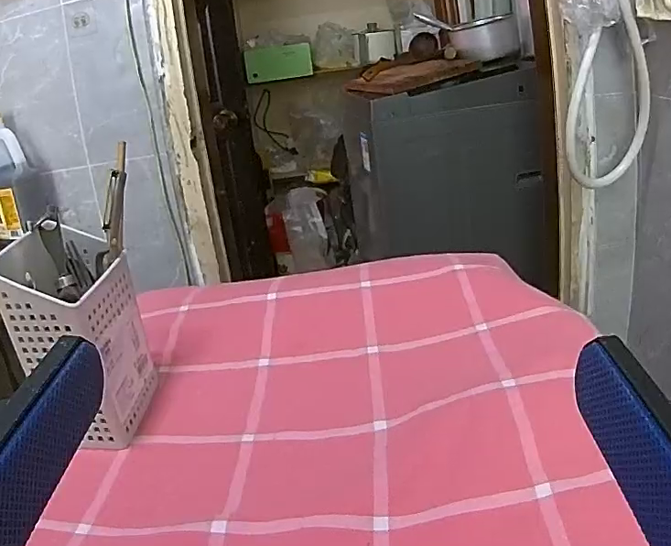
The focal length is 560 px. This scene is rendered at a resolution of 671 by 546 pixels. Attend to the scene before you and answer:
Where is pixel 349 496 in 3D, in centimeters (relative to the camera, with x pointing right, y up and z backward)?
(0.9, -15.0, -35.7)

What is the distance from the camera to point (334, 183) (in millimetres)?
2090

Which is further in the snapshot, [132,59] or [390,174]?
[390,174]

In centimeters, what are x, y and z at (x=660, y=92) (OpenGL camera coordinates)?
(56.8, 29.0, -82.4)

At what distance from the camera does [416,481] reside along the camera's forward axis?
35.5cm

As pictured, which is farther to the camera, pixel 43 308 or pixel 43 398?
pixel 43 308

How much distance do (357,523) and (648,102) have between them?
834mm

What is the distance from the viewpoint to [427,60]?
1537 millimetres

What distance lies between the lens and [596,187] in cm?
90.1

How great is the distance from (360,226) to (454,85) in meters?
0.63

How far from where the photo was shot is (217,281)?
1.06m

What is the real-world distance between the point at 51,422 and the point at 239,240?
1.73m

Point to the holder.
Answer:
(83, 333)

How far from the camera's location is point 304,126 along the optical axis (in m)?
2.22

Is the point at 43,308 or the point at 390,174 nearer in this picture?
the point at 43,308

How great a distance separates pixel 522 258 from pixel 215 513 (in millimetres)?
1278

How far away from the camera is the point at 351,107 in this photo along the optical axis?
1532 millimetres

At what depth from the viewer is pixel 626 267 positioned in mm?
1054
